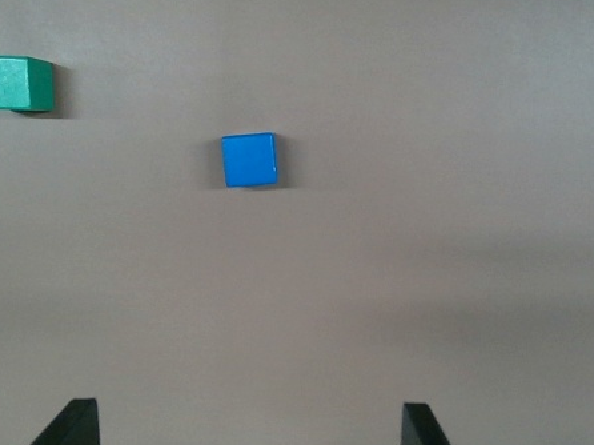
**How far off is the blue block at (251, 160) from whoever took this picture, in millimetres?**
504 millimetres

**What's the distance from my viewpoint to the point at (205, 384), in millimetres?**
597 millimetres

**Estimate the distance from the camera to the point at (223, 387). (Unit: millimetres)**
598 millimetres

**From the camera, how far is the point at (128, 136), in millimetres?**
546 millimetres

